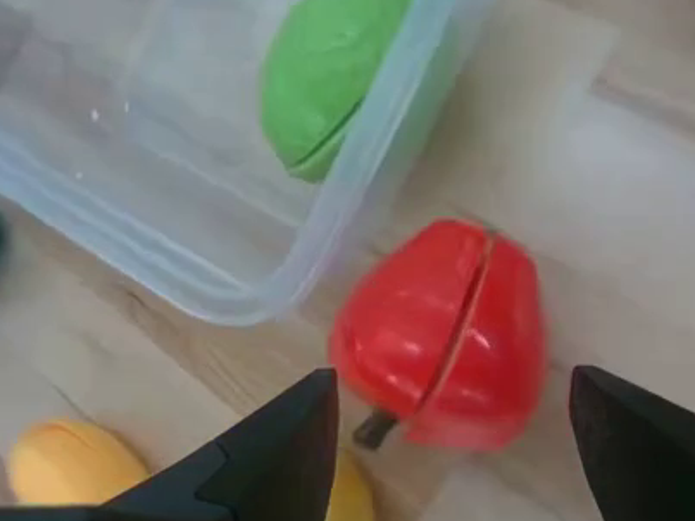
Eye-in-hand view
The span of the glossy red toy pepper from edge to edge is 5.5 cm.
The light green fruit seen at (340, 28) and the yellow fruit seen at (73, 466) sit about 17.3 cm from each other.
The depth of the glossy red toy pepper is 13.4 cm.
Looking through the camera, the yellow fruit seen at (73, 466) is about 19.7 cm away.
